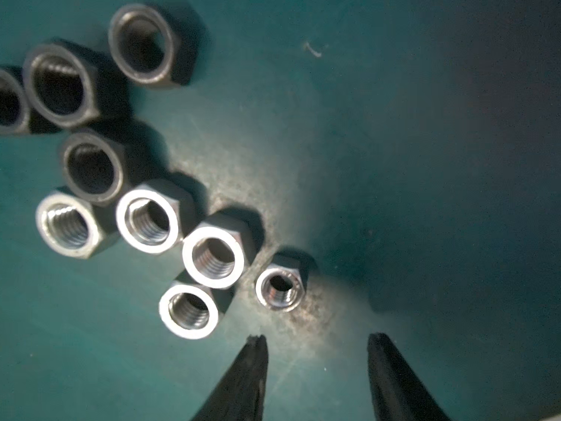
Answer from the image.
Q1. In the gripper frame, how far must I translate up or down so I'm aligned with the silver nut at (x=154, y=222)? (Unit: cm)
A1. 4.2 up

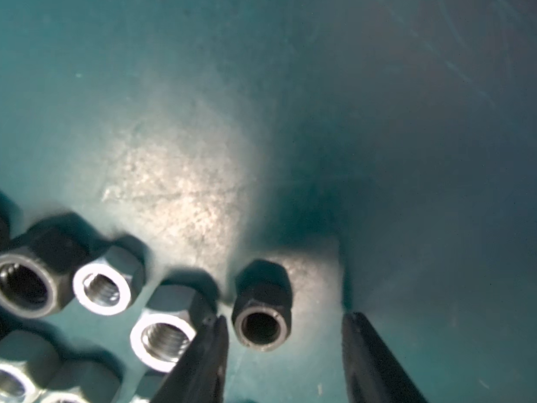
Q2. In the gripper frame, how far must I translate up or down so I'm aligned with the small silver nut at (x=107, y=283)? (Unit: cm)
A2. 1.3 up

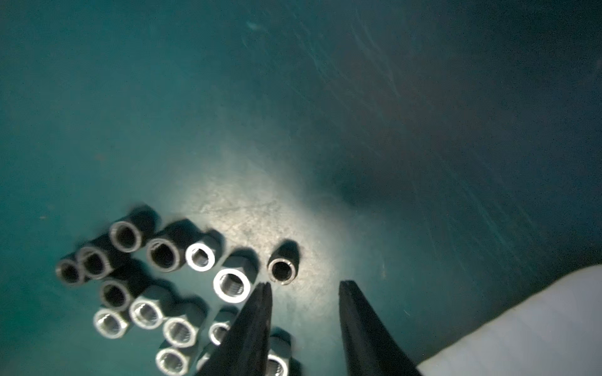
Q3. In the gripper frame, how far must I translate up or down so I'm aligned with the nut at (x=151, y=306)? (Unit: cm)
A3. 5.3 down

